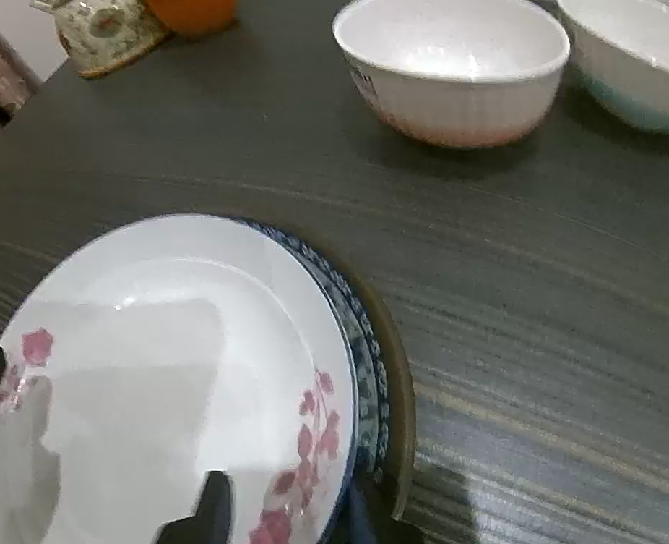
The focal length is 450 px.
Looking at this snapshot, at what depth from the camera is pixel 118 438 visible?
149 mm

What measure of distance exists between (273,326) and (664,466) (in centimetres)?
15.7

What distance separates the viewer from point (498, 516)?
0.125 m

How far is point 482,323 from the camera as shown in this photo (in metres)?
0.166

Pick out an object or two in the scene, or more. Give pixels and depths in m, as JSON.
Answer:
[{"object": "ribbed white bowl", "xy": [451, 64], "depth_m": 0.230}, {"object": "blue-patterned plate", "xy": [370, 379], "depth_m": 0.126}]

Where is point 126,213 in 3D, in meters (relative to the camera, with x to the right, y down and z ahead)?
(-0.122, -0.040, 0.244)

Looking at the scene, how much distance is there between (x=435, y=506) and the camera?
0.133 metres

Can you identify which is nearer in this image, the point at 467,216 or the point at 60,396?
the point at 60,396

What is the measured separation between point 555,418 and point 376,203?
0.398 feet

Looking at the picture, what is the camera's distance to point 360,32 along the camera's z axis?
0.206 m

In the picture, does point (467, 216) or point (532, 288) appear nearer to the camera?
point (532, 288)

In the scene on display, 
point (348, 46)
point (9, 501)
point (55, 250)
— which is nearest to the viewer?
point (9, 501)

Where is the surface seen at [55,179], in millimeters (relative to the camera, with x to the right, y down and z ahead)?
(-211, -84, 292)

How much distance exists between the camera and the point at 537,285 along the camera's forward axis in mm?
170

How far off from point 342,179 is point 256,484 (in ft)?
0.489

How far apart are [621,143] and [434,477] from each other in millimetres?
205

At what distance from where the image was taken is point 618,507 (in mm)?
119

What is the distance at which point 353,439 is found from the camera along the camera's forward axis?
0.369ft
